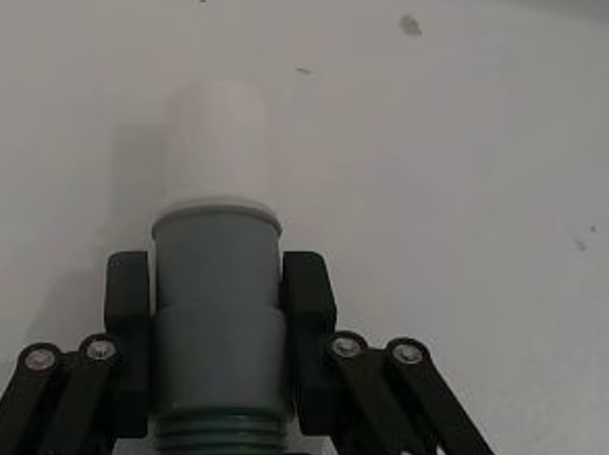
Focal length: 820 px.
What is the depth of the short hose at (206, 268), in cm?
15.1
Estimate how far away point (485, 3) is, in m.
0.228
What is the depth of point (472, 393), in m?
0.178
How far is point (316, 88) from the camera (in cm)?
20.3
